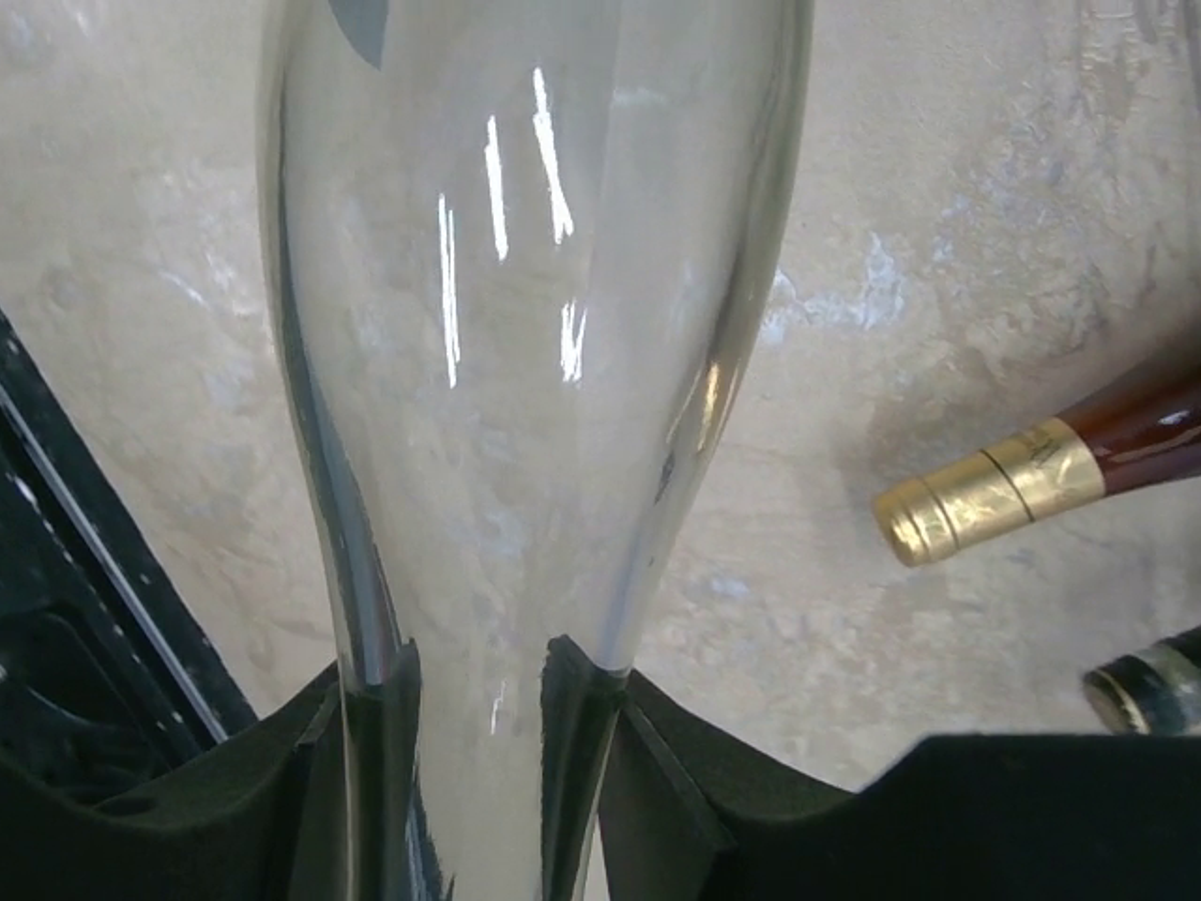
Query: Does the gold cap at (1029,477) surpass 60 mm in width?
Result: no
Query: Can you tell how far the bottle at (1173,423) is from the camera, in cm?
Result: about 24.8 cm
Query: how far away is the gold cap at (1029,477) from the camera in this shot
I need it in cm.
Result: about 25.9 cm
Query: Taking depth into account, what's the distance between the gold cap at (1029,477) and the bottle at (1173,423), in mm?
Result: about 43 mm
